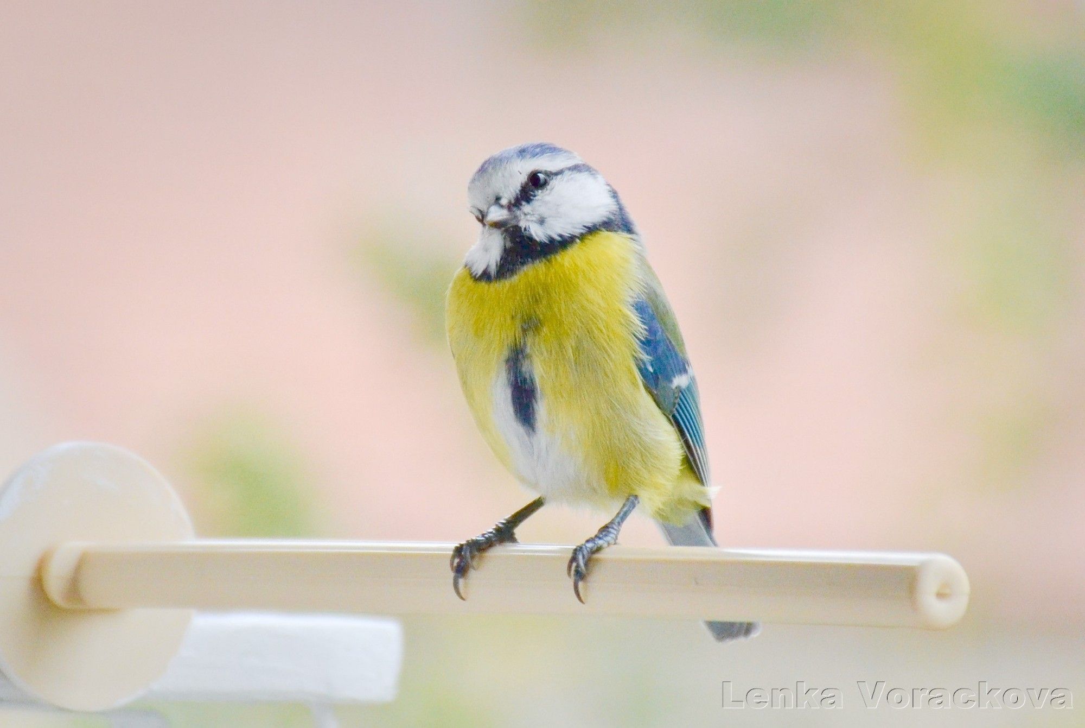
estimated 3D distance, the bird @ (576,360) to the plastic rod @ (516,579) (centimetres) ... 5.0
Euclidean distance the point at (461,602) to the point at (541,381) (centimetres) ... 5.1
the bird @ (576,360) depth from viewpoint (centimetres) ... 34.4
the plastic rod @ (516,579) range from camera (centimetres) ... 31.4
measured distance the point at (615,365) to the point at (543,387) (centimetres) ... 1.5
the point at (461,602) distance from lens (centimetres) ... 31.2
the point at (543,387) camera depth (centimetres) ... 34.4
